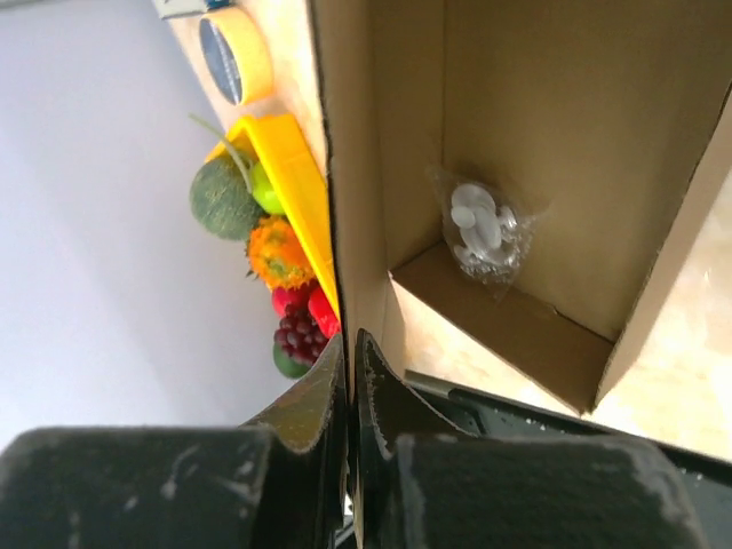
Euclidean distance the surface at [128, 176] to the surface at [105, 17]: 24.8 cm.
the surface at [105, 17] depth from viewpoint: 69.0 cm.
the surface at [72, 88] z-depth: 66.8 cm.
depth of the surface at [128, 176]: 70.1 cm.
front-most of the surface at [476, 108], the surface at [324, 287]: The surface at [476, 108].
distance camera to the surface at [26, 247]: 63.9 cm.
